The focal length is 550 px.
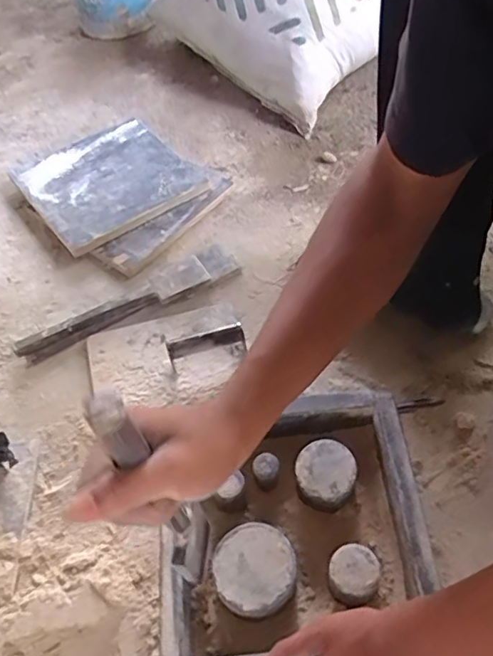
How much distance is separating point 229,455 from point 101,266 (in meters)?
0.571

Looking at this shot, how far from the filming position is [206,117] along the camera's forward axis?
1.061 meters

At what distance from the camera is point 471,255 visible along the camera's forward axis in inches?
25.25

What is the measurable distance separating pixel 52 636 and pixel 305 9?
97.5 cm

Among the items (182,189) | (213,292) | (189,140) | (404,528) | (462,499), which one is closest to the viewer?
(404,528)

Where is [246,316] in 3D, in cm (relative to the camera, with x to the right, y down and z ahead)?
(0.1, -1.6, 78.5)

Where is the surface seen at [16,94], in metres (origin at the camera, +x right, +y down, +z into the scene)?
(-0.465, -0.474, 1.133)

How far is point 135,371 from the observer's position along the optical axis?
2.443ft

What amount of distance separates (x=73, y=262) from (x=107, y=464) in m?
0.589

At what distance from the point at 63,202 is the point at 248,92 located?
1.391ft

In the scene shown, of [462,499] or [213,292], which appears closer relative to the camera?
[462,499]

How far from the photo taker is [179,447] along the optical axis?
325 mm

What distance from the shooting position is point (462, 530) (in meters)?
0.606

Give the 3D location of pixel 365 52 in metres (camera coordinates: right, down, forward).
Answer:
(0.220, -0.510, 1.004)

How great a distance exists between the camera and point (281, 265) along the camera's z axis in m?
0.829

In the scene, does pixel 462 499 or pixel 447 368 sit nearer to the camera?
pixel 462 499

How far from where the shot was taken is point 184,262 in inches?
32.20

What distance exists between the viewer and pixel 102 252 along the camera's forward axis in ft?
2.771

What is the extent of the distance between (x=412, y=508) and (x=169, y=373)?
361 millimetres

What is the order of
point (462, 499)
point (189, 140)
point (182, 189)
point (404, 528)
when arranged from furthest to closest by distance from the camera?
point (189, 140)
point (182, 189)
point (462, 499)
point (404, 528)

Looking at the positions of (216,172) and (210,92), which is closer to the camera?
(216,172)

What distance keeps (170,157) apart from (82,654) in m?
0.730

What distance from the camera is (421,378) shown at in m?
0.700
